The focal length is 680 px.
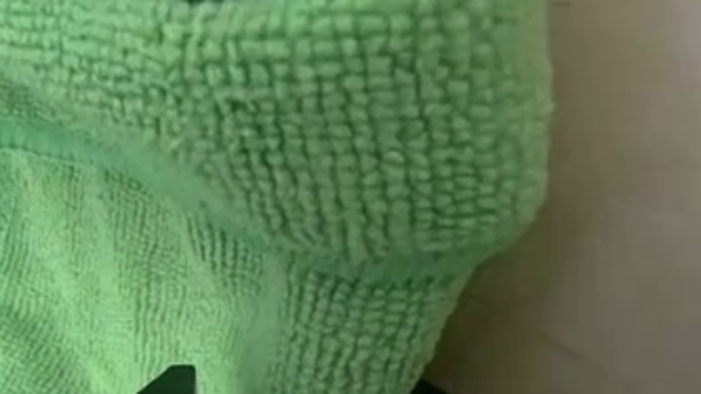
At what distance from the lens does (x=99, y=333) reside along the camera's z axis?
0.140 metres

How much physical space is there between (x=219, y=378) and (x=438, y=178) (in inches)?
2.17

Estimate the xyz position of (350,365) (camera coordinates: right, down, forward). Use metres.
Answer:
(0.000, 0.022, 0.089)

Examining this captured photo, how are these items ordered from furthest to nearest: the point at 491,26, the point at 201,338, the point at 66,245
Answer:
the point at 66,245 → the point at 201,338 → the point at 491,26

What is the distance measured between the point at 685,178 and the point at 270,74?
0.141ft

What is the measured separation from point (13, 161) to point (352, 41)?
0.104 metres

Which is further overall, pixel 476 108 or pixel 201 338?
pixel 201 338

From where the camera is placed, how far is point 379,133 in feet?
0.255

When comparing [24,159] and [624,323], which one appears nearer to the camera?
[624,323]

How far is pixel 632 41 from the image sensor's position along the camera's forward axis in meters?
0.073

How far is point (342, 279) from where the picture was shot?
8.7cm

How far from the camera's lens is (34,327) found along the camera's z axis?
0.515ft

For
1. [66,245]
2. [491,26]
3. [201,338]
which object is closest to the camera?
[491,26]

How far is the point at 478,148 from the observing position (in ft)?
0.254

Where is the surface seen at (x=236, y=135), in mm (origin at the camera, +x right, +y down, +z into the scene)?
(-14, -7, 81)

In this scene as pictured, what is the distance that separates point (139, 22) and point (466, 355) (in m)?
0.060

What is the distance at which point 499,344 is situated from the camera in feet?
0.290

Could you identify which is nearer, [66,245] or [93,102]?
[93,102]

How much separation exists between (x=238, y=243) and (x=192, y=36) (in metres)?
0.032

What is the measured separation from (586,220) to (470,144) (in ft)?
0.050

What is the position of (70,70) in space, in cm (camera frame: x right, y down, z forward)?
(-3.9, -1.8, 9.2)

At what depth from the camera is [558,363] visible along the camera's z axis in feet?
0.276

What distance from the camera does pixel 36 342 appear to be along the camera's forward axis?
0.516ft
